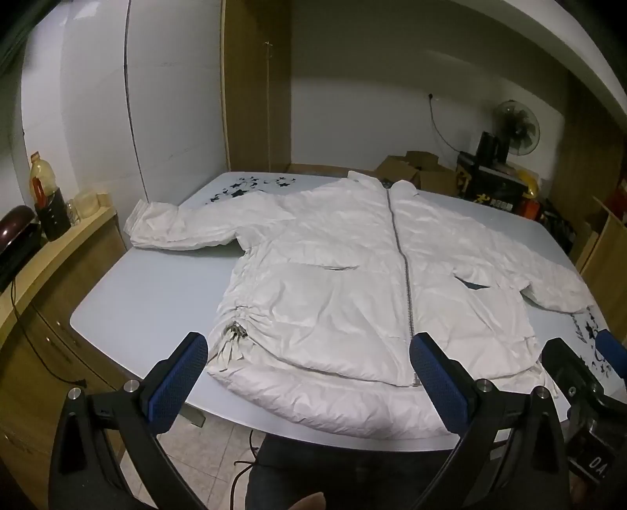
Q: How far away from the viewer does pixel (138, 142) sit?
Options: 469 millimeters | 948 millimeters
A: 469 millimeters
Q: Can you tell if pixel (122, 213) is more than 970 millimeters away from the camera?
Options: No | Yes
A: No
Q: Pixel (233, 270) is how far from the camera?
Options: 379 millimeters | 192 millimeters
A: 379 millimeters
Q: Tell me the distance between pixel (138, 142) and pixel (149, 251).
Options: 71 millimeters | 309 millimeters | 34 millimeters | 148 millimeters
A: 309 millimeters
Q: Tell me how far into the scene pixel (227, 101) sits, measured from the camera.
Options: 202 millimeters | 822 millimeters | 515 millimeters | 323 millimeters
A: 822 millimeters
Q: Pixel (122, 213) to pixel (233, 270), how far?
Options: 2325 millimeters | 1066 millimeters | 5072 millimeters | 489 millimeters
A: 489 millimeters
